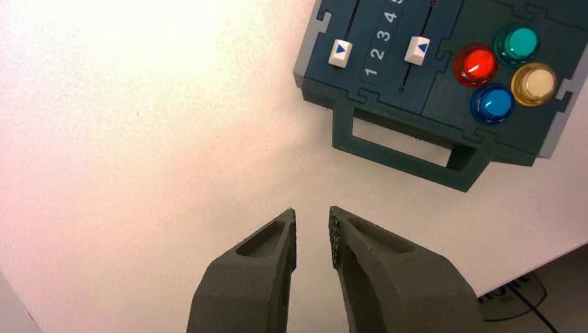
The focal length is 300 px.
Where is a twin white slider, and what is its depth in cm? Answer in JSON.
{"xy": [340, 53], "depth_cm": 22.8}
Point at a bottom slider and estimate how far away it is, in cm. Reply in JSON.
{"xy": [418, 50], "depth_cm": 22.5}
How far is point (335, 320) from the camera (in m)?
0.362
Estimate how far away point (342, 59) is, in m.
0.229
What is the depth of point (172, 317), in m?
0.376
